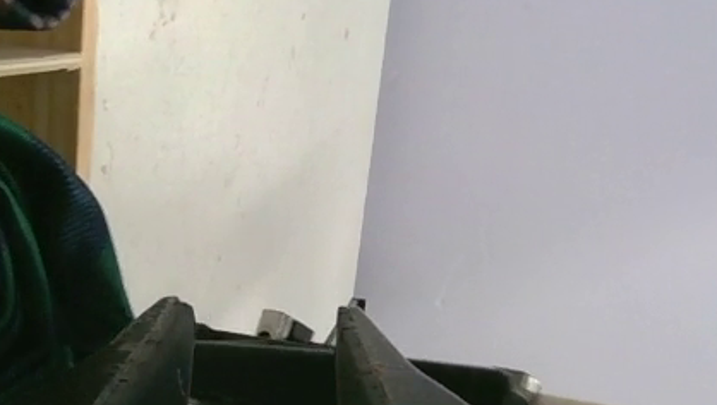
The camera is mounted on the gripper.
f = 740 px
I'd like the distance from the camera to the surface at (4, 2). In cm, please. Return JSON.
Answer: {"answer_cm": 11.1}
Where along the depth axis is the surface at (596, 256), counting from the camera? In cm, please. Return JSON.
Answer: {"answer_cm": 84.8}
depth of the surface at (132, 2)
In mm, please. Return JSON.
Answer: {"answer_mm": 280}
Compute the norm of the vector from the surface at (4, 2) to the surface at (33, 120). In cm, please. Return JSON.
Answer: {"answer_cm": 6.6}
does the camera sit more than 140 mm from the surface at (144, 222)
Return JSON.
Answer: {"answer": true}
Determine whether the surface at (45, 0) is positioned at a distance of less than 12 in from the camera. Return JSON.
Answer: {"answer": true}
